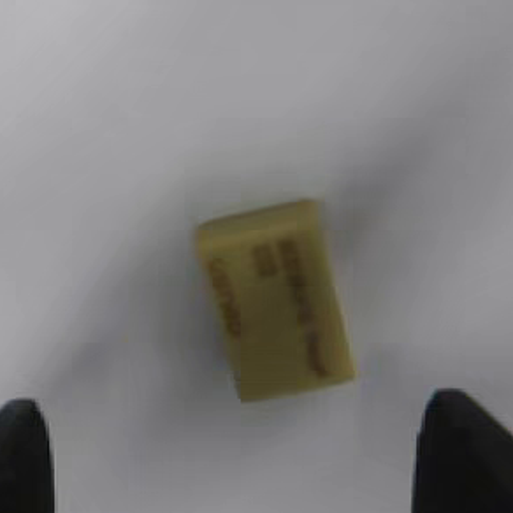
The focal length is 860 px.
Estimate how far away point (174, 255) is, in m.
0.147
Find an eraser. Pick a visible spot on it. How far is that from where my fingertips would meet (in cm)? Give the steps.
Where the fingertips would meet: pixel (236, 462), depth ≈ 12.1 cm
Eraser: pixel (266, 262), depth ≈ 13.7 cm
Forward = object depth − fingertip depth = 13.7 − 12.1 = 1.6 cm
Right of the fingertips ≈ 0.5 cm
Down from the fingertips ≈ -2.8 cm
Straight-line distance = √(forward² + right² + down²) = √(1.6² + 0.5² + (-2.8)²) = 3.3 cm
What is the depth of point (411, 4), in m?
0.131
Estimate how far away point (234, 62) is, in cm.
13.5
